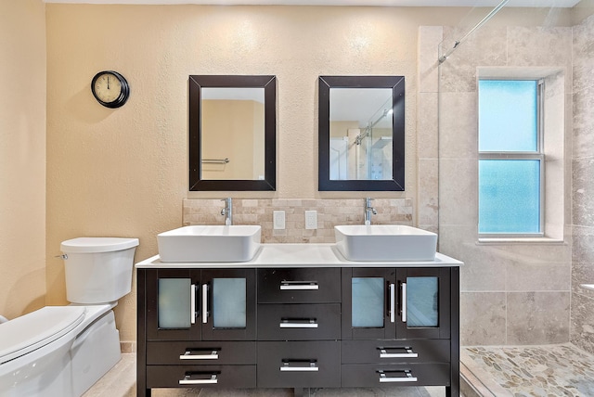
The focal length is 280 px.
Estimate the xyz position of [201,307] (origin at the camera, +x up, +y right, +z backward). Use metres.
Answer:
(-0.54, -0.47, -1.37)

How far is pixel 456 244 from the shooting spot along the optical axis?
182 centimetres

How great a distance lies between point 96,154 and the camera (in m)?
1.88

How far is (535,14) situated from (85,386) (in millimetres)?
3160

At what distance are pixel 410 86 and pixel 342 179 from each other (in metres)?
0.80

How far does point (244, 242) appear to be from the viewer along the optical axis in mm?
1377

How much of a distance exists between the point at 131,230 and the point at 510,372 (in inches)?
94.9

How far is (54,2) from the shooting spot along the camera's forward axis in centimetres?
186

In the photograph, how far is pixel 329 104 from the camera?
6.11 feet

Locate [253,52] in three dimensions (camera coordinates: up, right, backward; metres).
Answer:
(0.99, -0.29, -1.88)

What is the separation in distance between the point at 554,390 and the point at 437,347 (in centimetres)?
54

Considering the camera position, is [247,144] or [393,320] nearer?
[393,320]

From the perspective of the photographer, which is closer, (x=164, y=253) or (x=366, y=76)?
(x=164, y=253)

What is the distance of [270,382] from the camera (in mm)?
1364

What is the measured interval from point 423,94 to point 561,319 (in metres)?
1.53

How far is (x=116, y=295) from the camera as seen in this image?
1716 millimetres

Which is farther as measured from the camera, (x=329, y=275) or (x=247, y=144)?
(x=247, y=144)

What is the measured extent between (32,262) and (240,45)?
1.99 metres

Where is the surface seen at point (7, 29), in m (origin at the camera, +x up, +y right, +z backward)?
(1.01, -1.72, -1.64)

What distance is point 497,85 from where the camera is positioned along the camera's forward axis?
1682 mm

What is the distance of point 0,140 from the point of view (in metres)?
1.61
